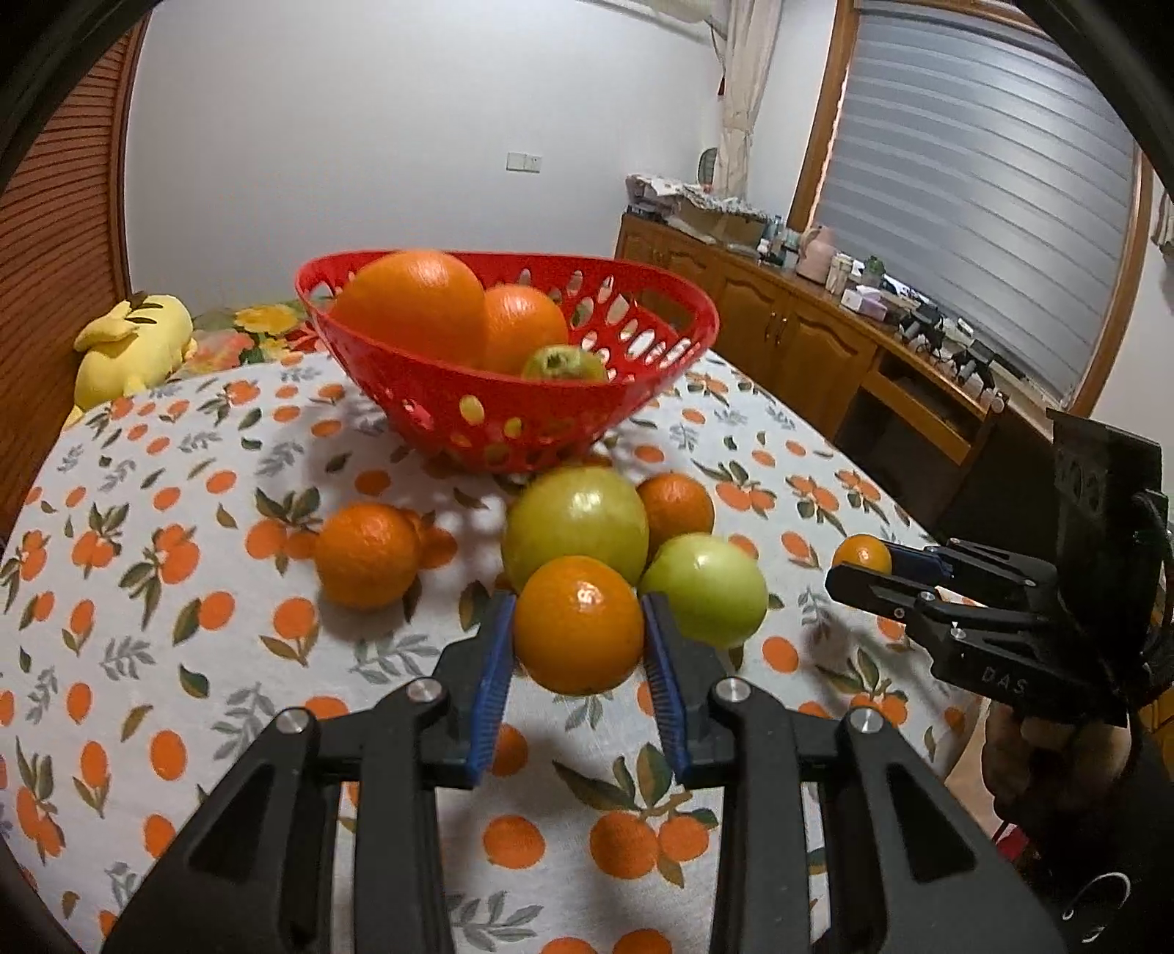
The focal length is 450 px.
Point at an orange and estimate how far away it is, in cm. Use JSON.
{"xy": [578, 624], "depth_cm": 10.3}
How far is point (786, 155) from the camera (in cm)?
154.5
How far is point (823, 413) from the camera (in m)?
1.35
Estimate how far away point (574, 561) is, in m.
0.12
